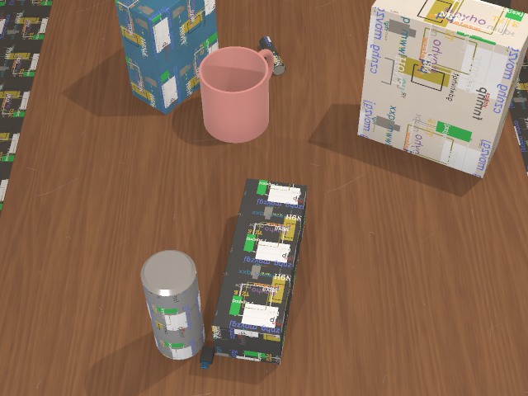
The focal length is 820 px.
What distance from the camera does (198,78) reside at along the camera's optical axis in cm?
112.2

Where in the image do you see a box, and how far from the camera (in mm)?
[441, 77], 940 mm

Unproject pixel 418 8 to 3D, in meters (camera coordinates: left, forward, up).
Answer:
(-0.172, 0.910, 0.210)

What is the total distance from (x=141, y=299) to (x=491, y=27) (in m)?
0.487

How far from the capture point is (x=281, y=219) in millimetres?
909

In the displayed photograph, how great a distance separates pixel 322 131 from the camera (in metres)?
1.080

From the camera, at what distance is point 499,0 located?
98.10 inches

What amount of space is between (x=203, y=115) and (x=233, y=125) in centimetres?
5.5

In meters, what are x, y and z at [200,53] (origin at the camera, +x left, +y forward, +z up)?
(0.085, 1.094, 0.193)

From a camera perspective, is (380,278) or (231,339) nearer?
(231,339)

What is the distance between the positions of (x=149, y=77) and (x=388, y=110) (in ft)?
1.022

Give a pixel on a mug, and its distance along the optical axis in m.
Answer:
(236, 107), 1.019 m

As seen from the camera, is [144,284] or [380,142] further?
[380,142]

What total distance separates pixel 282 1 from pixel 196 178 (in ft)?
1.222

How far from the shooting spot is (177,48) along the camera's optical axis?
104.8 cm

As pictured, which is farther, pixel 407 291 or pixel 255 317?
pixel 407 291

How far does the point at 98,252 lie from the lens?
0.962m

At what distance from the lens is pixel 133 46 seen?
104.5 cm

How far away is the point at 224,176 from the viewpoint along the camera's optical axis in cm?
103.3
